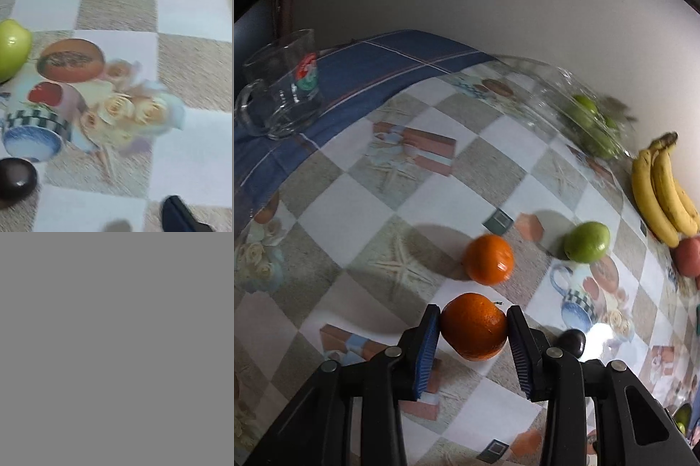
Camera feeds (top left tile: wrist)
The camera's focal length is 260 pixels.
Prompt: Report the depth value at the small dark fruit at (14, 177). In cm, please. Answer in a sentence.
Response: Looking through the camera, the small dark fruit at (14, 177) is about 13.5 centimeters away.

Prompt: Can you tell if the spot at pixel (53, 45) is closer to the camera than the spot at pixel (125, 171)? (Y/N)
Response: N.

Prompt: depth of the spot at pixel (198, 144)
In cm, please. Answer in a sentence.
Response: The camera is separated from the spot at pixel (198, 144) by 15.8 centimeters.

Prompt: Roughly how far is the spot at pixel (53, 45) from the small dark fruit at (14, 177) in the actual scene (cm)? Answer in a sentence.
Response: The actual distance between the spot at pixel (53, 45) and the small dark fruit at (14, 177) is close to 11.2 centimeters.

